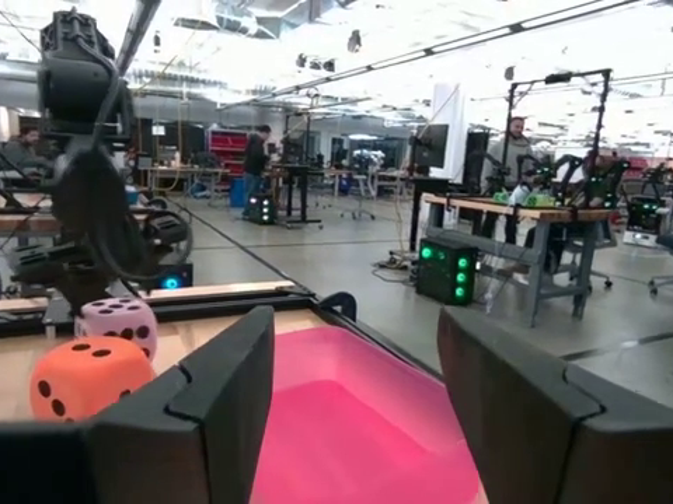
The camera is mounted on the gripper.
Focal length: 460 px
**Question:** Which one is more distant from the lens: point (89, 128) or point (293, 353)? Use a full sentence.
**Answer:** Of point (89, 128) and point (293, 353), the one sitting further away is point (293, 353).

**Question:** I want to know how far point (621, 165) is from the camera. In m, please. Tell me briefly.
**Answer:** The z-distance from the camera to point (621, 165) is 3.55 m.

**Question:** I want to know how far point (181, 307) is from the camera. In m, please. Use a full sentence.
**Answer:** From the look of it, point (181, 307) is 0.75 m from the camera.

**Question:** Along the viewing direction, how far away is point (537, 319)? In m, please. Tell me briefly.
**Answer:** The camera depth at point (537, 319) is 3.41 m.

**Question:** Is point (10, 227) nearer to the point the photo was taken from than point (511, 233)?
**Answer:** Yes

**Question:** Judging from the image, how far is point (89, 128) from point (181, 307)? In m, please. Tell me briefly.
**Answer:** Going straight from point (89, 128) to point (181, 307) covers 0.38 m.

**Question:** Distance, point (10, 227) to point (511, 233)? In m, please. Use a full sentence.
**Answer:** Taking depth into account, point (10, 227) and point (511, 233) are 3.08 m apart.

